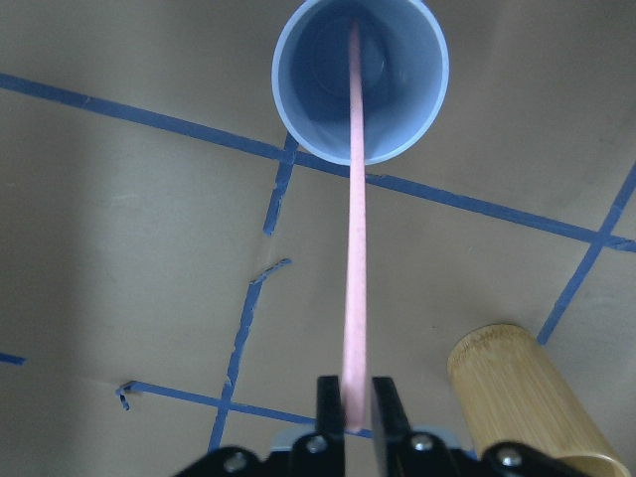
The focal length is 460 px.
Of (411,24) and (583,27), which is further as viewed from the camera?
(583,27)

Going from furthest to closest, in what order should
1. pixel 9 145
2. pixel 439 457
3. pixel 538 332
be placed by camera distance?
1. pixel 538 332
2. pixel 9 145
3. pixel 439 457

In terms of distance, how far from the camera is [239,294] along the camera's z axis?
1.216 ft

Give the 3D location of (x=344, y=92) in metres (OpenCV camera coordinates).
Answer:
(0.014, -0.095, 0.305)

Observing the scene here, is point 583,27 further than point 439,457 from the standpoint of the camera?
Yes

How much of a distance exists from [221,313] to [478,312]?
212mm

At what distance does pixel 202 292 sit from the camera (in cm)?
37.0

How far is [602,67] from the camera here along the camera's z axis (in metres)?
0.299

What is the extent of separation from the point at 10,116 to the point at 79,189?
64 mm

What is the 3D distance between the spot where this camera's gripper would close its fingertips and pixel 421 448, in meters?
0.051

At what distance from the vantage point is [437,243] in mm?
352

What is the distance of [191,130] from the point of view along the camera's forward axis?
1.041 feet

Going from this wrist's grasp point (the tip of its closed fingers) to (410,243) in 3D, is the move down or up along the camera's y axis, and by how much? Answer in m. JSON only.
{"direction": "up", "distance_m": 0.054}

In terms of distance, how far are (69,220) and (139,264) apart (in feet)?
0.199

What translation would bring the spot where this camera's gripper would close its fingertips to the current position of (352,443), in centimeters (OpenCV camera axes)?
(1.6, 13.8, 27.7)

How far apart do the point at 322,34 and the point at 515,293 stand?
246mm

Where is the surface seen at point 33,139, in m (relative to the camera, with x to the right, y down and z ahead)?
(-0.203, -0.067, 0.320)

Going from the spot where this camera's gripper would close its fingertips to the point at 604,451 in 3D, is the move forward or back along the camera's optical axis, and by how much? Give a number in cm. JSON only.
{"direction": "forward", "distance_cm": 11.1}

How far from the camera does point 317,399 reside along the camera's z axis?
139 millimetres

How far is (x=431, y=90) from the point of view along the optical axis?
217 millimetres

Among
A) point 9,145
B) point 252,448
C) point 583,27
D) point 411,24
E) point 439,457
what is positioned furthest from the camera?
point 252,448

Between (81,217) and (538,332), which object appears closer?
(81,217)

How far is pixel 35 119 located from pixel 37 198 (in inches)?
2.31

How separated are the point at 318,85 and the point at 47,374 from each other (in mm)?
343

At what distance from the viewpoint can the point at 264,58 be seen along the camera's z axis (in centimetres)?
29.9

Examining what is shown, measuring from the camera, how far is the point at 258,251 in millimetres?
355

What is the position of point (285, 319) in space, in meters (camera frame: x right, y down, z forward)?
(-0.032, 0.069, 0.380)
